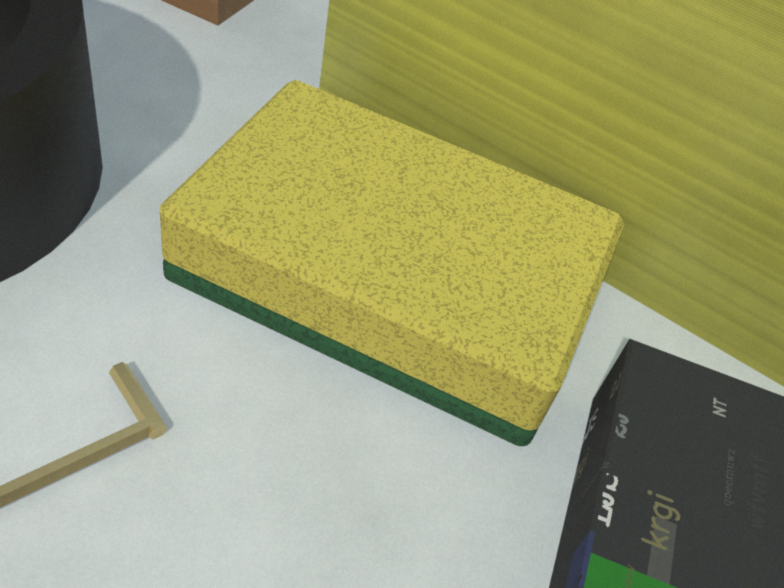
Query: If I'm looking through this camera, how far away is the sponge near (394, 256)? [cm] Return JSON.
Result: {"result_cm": 19.1}
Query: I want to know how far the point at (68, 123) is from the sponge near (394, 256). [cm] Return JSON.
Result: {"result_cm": 8.2}
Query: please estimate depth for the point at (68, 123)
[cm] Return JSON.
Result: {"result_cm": 19.5}
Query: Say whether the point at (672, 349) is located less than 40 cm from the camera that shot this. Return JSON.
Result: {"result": true}
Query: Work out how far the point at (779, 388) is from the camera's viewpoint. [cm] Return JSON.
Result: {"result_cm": 21.8}
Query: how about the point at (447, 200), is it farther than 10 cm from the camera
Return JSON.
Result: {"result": true}
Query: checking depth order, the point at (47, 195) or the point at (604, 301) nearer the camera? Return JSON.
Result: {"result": "point at (47, 195)"}
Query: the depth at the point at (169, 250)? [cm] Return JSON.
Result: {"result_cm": 19.8}
